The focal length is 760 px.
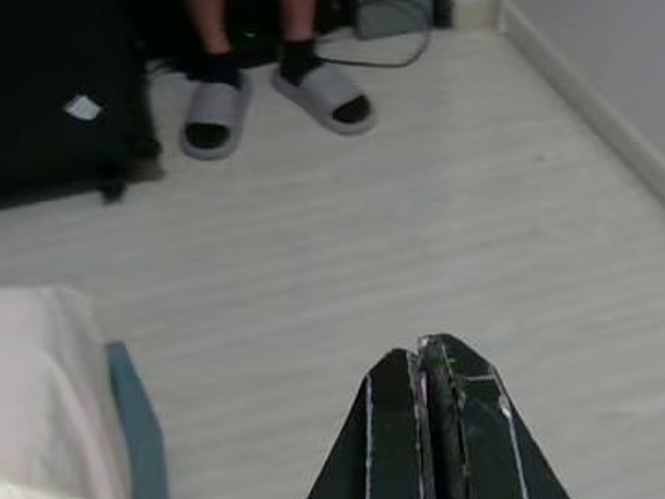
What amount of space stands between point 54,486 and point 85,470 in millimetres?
58

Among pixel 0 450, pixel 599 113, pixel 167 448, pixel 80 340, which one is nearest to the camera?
pixel 0 450

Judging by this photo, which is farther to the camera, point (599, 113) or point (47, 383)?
point (599, 113)

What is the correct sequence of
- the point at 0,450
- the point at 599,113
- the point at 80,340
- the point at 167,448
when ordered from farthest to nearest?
the point at 599,113 → the point at 167,448 → the point at 80,340 → the point at 0,450

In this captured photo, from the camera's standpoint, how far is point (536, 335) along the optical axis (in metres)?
1.028

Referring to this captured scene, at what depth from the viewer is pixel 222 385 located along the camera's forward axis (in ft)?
3.291

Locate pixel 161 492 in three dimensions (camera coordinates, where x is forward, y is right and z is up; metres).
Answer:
(0.853, -0.192, -0.275)

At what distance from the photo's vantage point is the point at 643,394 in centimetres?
94.8

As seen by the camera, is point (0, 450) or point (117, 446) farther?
point (117, 446)

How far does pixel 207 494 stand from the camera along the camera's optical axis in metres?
0.893

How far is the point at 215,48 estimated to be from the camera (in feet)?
4.573

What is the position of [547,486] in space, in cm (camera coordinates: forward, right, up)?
(7.6, 2.2, -2.4)

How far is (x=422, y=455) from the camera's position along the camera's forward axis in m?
0.078

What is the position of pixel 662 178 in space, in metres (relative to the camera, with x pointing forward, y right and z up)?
(1.171, 0.518, 0.111)

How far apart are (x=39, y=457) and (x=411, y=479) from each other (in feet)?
1.637

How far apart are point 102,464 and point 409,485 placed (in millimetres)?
563

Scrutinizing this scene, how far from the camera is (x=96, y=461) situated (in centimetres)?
58.0

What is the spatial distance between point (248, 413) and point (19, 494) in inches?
20.26

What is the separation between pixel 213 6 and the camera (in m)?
1.343

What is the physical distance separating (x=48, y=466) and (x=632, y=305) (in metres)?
0.821

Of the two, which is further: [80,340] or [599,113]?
[599,113]

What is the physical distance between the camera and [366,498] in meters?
0.073

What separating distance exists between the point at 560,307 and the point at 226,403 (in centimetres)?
48.2
